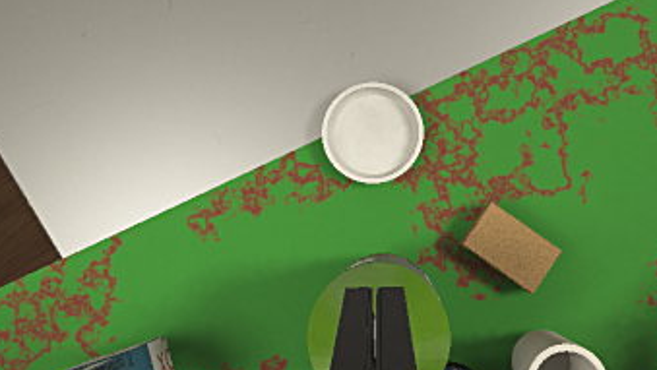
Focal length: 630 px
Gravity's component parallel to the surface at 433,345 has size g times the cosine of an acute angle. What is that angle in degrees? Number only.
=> 32
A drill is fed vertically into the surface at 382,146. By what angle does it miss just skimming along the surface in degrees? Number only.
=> 90
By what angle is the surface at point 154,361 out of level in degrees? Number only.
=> 90
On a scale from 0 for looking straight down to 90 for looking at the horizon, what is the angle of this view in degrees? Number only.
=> 7
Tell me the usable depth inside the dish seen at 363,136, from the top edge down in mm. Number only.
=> 10
